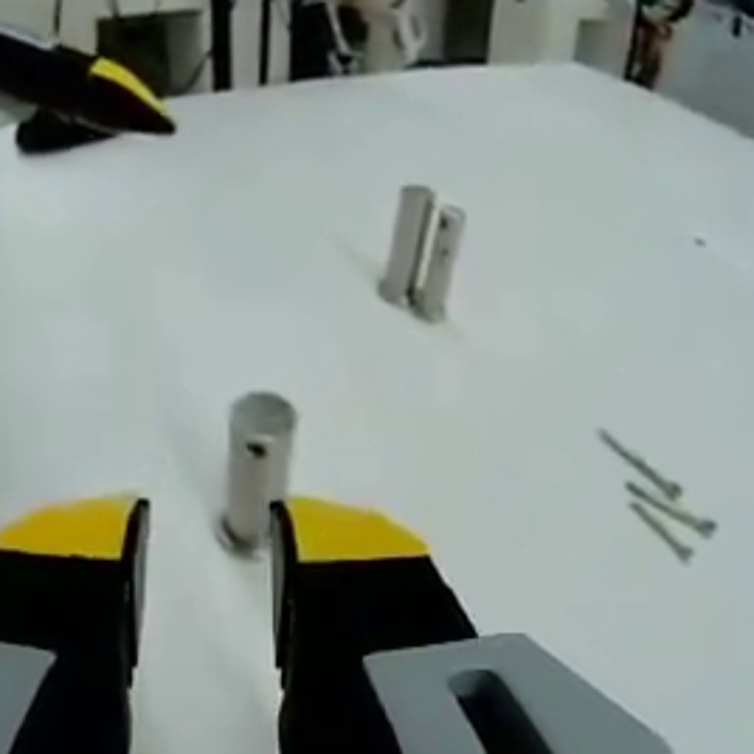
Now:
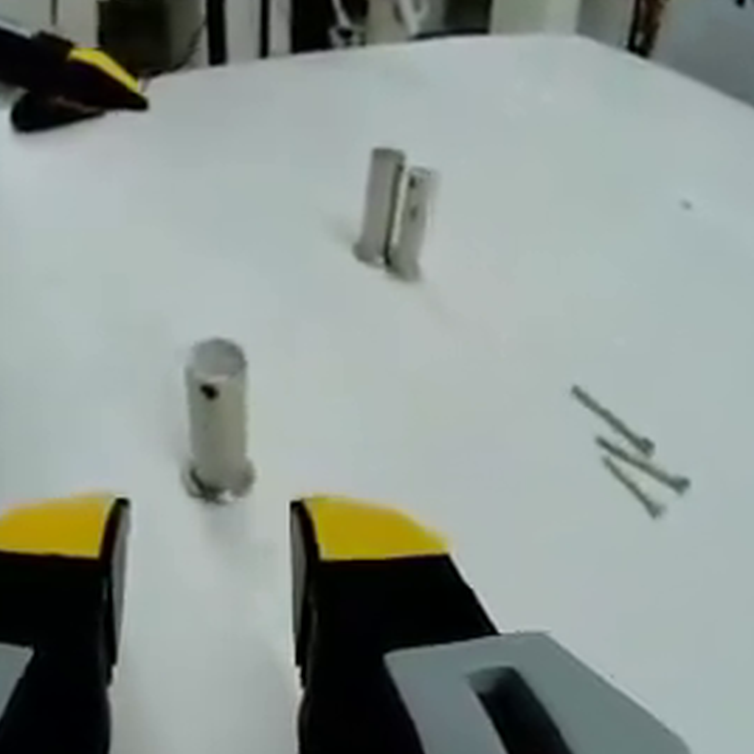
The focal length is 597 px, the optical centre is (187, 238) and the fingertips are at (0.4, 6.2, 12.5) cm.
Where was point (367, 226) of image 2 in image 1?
[392, 265]
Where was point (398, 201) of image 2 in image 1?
[426, 240]
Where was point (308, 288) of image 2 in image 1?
[333, 326]
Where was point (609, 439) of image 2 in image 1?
[638, 484]
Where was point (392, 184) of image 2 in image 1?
[421, 222]
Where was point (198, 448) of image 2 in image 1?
[235, 502]
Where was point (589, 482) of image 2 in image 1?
[619, 526]
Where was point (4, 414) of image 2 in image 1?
[16, 449]
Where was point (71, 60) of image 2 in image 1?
[93, 76]
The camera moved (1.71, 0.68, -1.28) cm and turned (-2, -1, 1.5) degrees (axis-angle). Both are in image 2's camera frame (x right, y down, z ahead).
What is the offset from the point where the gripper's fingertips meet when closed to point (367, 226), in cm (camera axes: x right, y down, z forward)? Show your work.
Match in image 1: (392, 265)
Lens distortion: too large to triangulate
Depth by eye: about 32.3 cm
Right of the camera: about 10.0 cm
Down from the camera: about -0.7 cm
From the fingertips = (right, down, depth) - fingertips = (10.0, -0.7, 32.3) - (0.4, 6.2, 12.5) = (9.6, -6.9, 19.8) cm
Between the fingers? no
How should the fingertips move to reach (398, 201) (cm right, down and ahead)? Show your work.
Match in image 1: (426, 240)
Lens distortion: too large to triangulate
Depth by eye: about 30.9 cm
Right of the camera: about 11.4 cm
Down from the camera: about -2.0 cm
From the fingertips = (right, down, depth) - fingertips = (11.4, -2.0, 30.9) - (0.4, 6.2, 12.5) = (11.0, -8.2, 18.4) cm
Between the fingers? no
